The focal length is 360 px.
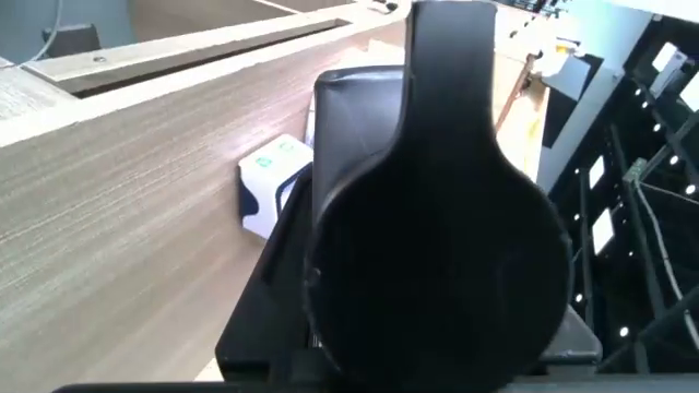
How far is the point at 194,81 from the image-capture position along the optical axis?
0.325 m

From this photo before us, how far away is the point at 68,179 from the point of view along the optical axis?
259 mm

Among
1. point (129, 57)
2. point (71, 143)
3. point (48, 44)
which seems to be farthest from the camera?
point (48, 44)

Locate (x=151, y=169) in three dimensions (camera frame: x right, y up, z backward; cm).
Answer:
(-18.0, 2.3, -32.1)

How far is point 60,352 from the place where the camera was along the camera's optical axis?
0.319 meters

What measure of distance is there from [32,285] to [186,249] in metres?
0.157

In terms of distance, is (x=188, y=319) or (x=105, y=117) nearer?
(x=105, y=117)

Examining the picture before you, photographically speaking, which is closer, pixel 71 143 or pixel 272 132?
pixel 71 143

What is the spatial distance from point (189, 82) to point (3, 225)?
172 millimetres

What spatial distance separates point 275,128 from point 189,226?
0.539 ft

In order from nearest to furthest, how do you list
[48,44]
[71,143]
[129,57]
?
[71,143]
[129,57]
[48,44]

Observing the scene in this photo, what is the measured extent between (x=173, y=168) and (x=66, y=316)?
0.156 meters

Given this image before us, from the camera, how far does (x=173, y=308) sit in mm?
446

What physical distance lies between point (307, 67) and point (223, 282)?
1.097 feet

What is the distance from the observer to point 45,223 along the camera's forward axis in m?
0.257

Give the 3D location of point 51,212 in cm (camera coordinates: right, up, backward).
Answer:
(-21.8, -1.3, -25.9)

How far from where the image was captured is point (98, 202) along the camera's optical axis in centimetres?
28.9

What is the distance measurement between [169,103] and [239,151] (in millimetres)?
123

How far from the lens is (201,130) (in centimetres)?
35.5

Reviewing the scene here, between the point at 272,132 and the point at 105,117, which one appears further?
the point at 272,132

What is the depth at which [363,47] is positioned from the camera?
1.842 feet

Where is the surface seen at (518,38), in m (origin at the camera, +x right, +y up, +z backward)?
(0.459, 0.428, -0.976)

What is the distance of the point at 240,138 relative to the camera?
1.362 ft
